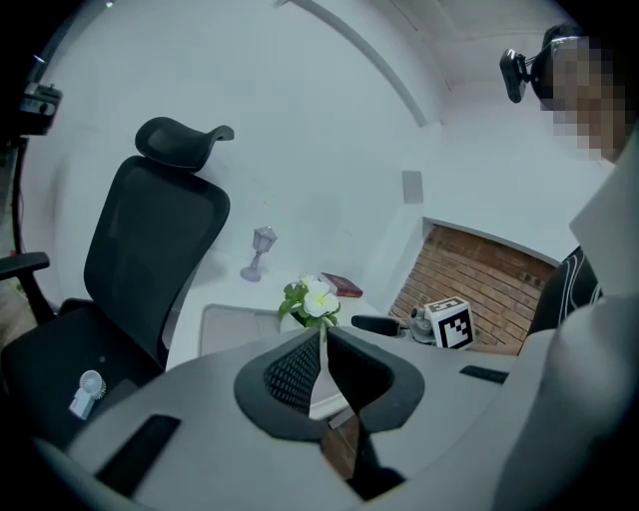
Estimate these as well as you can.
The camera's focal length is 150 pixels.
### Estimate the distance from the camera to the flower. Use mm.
~245 millimeters

